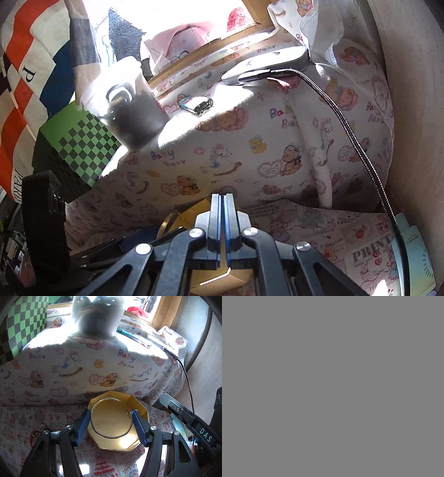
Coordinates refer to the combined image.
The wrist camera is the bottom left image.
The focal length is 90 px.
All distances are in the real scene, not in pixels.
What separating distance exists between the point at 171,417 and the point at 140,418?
0.241 m

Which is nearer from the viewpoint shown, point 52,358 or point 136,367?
point 52,358

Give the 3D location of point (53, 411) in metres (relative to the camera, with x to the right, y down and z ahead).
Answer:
(-0.125, 0.048, 0.153)

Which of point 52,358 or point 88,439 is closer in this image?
point 52,358

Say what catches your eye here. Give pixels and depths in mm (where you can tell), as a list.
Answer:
- open bangle (97,429)
- gold tray (143,407): 167 mm
- green checkered box (23,326)

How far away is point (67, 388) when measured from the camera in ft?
0.444

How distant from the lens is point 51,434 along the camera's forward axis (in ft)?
0.216

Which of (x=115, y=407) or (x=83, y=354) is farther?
(x=115, y=407)

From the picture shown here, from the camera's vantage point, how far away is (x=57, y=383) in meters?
0.118

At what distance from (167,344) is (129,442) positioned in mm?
304

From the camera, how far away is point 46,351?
0.075 m

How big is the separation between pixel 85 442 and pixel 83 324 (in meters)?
0.192

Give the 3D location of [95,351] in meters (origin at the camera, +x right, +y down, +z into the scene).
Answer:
(-0.019, -0.047, 0.098)

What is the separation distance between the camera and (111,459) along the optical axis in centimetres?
12.2

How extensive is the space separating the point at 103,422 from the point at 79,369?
4.54 inches

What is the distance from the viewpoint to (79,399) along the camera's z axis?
0.555ft

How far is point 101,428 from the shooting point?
15.8cm

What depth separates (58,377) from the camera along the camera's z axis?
11.2 centimetres
